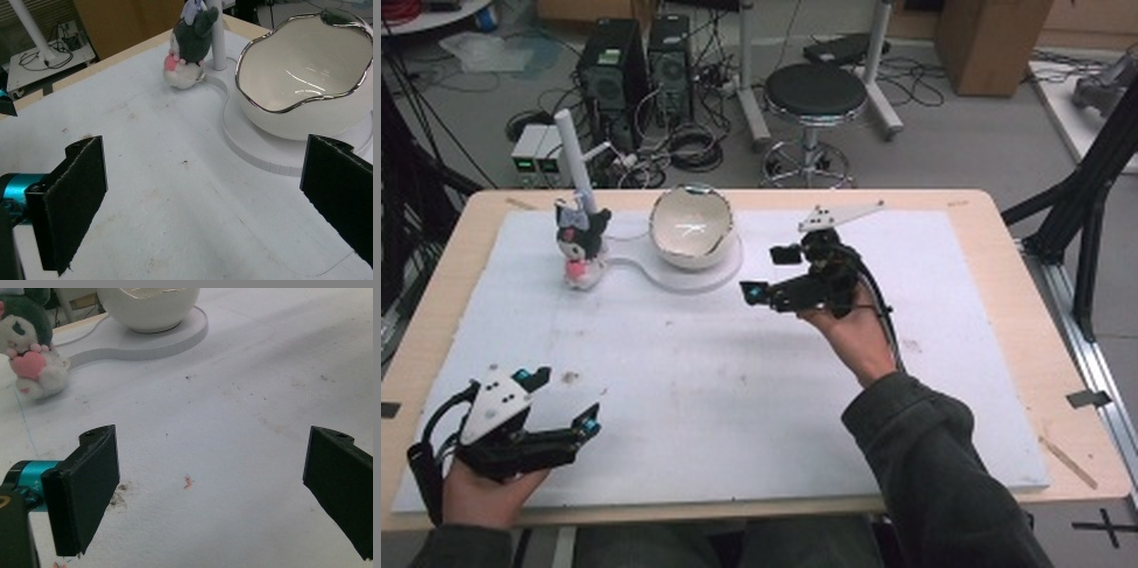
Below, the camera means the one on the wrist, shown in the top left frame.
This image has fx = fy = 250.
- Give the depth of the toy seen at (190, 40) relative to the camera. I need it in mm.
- 337 millimetres
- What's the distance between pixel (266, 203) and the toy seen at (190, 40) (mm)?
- 225 millimetres
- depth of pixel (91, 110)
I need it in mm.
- 409 millimetres
